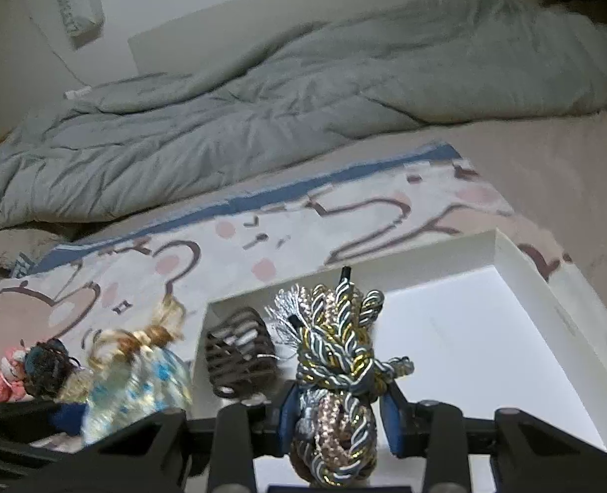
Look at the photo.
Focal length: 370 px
Looking at this photo, what's the depth of the grey duvet at (285, 101)?
A: 75.9 cm B: 44.1 cm C: 130.6 cm
Answer: A
How far off is pixel (370, 458) from whoever took this picture?
A: 10.4 cm B: 5.7 cm
Answer: A
Could you work out the distance between the shallow white box at (475, 341) and pixel (581, 288)?
A: 8.4 cm B: 17.9 cm C: 12.3 cm
Answer: C
For the log: distance between the patterned bed cover at (285, 230) and the grey duvet at (285, 101)?
A: 126.1 cm B: 69.1 cm C: 37.9 cm
Answer: C
Which one is more distant from the lens: the patterned bed cover at (285, 230) or the shallow white box at (475, 341)?
A: the patterned bed cover B: the shallow white box
Answer: A
From where this photo was taken, how far away is pixel (581, 288)?
A: 27.7 cm B: 10.3 cm C: 16.9 cm
Answer: A
Camera-to-pixel (534, 424) range?
A: 12.4 cm B: 6.8 cm
Answer: B
